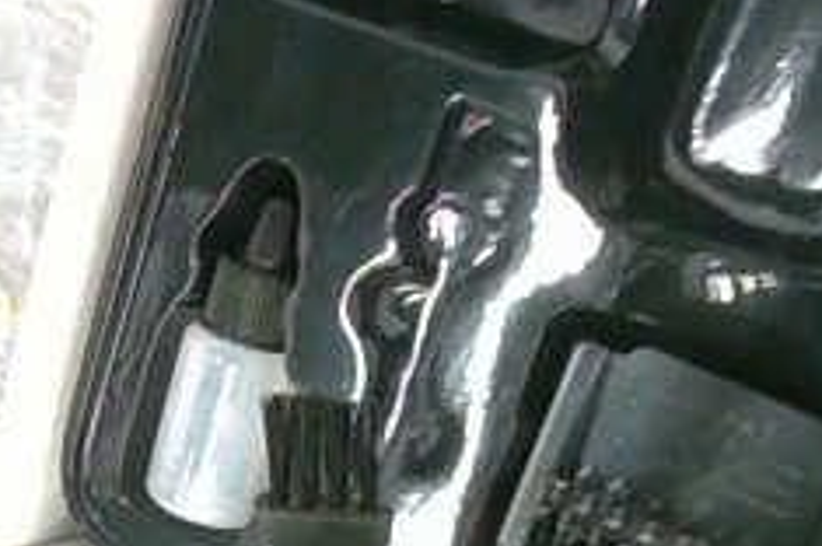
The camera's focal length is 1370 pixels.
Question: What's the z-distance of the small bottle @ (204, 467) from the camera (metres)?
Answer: 0.221

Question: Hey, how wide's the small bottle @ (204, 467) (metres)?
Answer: 0.018

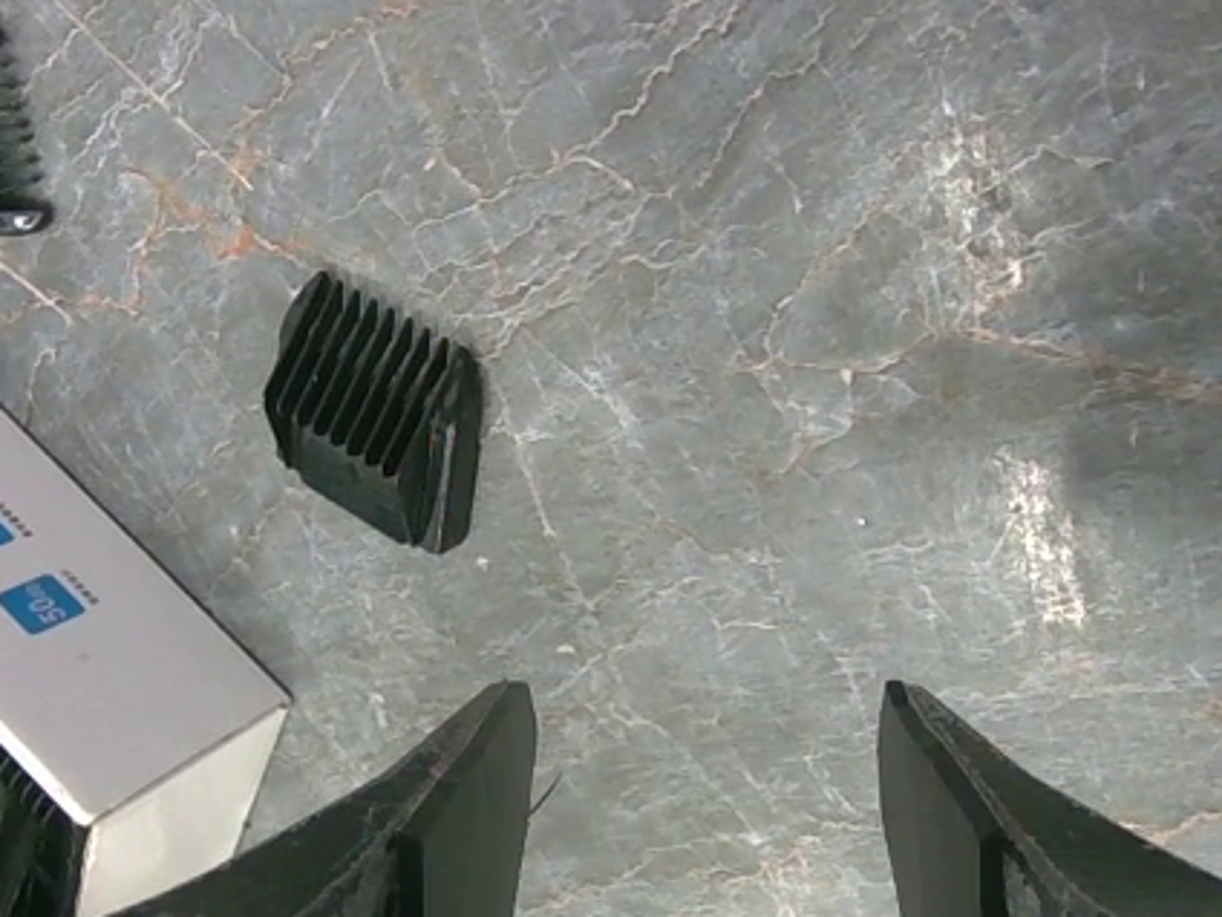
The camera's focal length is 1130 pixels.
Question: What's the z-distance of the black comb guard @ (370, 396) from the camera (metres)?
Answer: 0.226

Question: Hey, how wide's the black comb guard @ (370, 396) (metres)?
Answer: 0.048

